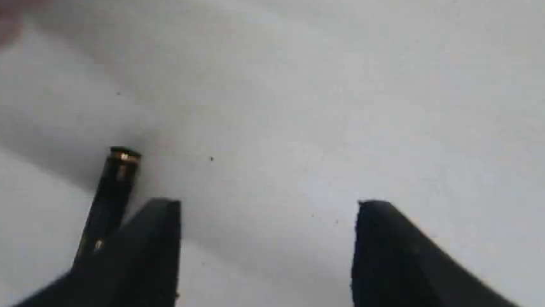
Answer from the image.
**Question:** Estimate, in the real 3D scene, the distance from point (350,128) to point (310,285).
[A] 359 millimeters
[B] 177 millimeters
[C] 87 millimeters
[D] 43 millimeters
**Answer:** [C]

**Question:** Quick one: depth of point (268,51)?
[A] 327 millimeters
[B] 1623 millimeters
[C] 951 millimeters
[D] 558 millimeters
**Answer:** [A]

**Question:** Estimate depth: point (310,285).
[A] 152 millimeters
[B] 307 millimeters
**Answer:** [B]

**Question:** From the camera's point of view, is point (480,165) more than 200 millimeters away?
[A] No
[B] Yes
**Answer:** [B]

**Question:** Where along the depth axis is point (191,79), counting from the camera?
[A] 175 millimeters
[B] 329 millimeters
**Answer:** [B]

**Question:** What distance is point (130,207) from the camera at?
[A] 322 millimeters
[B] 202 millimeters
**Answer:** [A]

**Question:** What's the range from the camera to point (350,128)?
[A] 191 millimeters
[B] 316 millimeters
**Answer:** [B]

